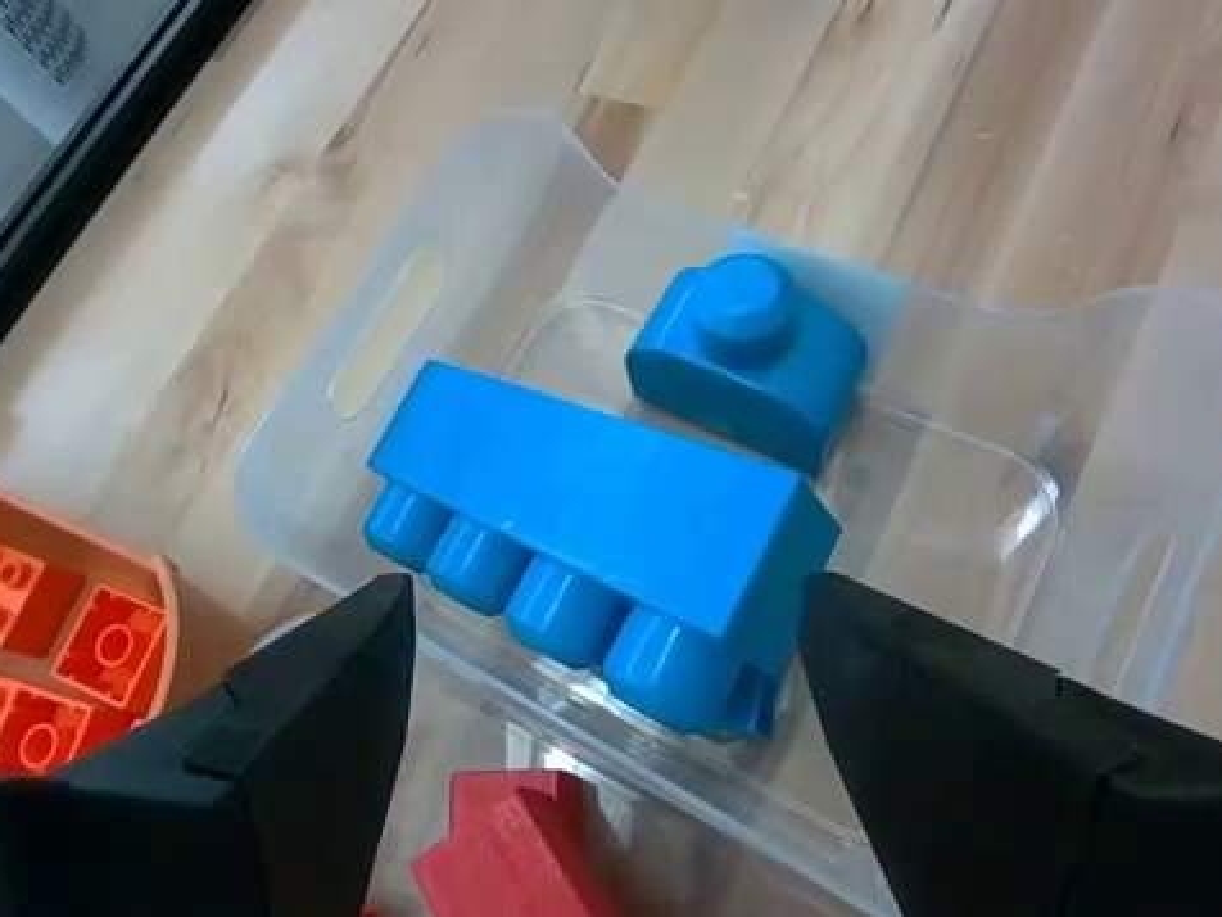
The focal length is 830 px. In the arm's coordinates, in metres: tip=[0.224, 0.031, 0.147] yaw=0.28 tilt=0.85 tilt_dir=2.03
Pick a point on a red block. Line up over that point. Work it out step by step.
Red block: at (517, 843)
Going straight down, the gripper lands at: (653, 726)
Error right in the picture ≈ -0.031 m
Error up in the picture ≈ -0.022 m
Picture right, in the arm's axes = (cos(yaw), sin(yaw)) = (cos(0.28), sin(0.28)) = (0.961, 0.276)
Picture up, in the arm's axes = (-sin(yaw), cos(yaw)) = (-0.276, 0.961)
Move = error right * picture right + error up * picture up = -0.031 * (0.961, 0.276) + (-0.022) * (-0.276, 0.961) = (-0.024, -0.030) m
Target = tip + move = (0.224, 0.031) + (-0.024, -0.030) = (0.200, 0.001) m
Distance to move = sqrt((-0.024)^2 + (-0.030)^2) = 0.038 m
Lined up already (within 0.02 m)? 0.038 >= 0.02, so no
